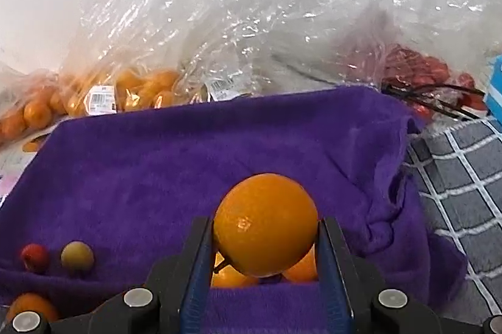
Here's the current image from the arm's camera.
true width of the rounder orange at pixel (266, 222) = 3.1 centimetres
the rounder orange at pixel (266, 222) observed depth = 10.5 centimetres
